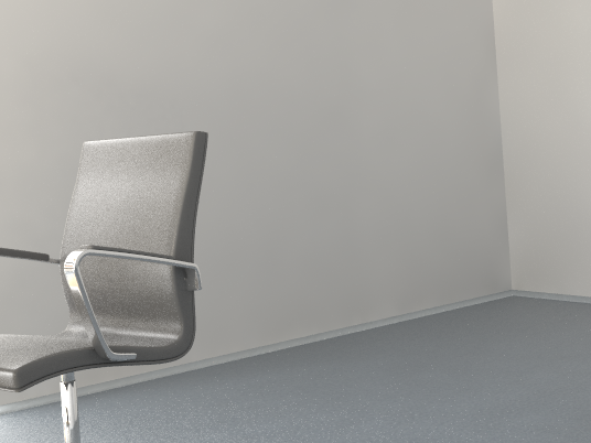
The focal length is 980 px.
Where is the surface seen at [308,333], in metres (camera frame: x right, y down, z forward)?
(0.07, 0.56, 4.98)

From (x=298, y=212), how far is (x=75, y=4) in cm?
148

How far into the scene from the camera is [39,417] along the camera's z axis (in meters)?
3.96

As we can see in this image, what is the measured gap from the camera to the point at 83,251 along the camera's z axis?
7.60 feet

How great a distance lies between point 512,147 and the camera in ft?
18.9

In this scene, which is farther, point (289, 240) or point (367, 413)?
point (289, 240)

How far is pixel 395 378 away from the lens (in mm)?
4073

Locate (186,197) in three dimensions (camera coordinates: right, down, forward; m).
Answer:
(-0.29, -0.06, 2.63)

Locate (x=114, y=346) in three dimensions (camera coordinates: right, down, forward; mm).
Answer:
(-441, 304, 2454)

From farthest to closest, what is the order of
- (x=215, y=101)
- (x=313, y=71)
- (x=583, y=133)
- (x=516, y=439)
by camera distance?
1. (x=583, y=133)
2. (x=313, y=71)
3. (x=215, y=101)
4. (x=516, y=439)

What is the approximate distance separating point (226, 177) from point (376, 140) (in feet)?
3.17

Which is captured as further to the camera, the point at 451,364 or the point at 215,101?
the point at 215,101

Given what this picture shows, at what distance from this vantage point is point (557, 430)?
320 centimetres

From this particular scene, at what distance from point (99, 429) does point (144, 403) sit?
0.33 m

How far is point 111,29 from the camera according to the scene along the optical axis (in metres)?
4.31

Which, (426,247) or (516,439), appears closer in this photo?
(516,439)

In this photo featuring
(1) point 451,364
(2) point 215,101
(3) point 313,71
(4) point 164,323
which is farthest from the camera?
(3) point 313,71

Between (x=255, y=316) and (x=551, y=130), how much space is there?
205 centimetres

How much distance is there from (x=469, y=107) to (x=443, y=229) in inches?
29.2

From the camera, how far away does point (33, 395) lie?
4.15 m

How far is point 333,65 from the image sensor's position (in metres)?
5.04

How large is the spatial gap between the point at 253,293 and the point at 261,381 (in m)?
0.65

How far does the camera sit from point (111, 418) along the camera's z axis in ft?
12.6
